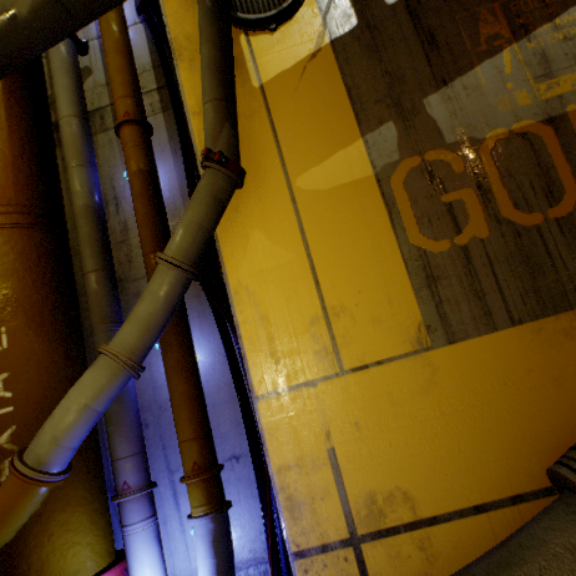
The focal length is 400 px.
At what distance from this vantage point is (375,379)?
2.75m

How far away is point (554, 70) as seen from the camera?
2891mm

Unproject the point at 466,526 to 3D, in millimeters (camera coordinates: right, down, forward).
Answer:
(1154, 1534, 2448)

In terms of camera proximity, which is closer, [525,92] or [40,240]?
[525,92]

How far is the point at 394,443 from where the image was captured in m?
2.64

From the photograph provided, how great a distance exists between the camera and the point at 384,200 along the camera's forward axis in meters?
2.98

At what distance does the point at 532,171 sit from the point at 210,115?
239 cm

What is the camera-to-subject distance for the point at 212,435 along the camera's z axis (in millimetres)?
3118

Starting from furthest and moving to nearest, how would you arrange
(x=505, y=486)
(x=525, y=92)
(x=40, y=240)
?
(x=40, y=240)
(x=525, y=92)
(x=505, y=486)

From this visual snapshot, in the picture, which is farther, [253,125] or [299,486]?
[253,125]

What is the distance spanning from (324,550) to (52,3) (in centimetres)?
385

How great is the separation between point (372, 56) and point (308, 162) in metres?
1.04

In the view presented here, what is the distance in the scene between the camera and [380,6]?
3311 mm

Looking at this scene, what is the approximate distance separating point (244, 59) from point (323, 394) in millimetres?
2864

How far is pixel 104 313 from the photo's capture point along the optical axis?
3354 millimetres

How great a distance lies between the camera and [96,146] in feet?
13.8

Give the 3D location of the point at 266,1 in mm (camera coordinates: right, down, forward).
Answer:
(-171, -2456, 3490)

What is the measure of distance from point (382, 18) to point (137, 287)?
3.14 m

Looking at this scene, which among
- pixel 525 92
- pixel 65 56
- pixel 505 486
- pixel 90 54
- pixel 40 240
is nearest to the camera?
pixel 505 486

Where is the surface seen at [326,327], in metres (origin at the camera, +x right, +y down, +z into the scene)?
(0.29, 0.29, 2.89)

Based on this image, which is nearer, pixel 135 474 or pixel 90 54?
pixel 135 474

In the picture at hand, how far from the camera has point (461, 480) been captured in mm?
2505

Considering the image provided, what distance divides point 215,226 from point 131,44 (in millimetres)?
2768
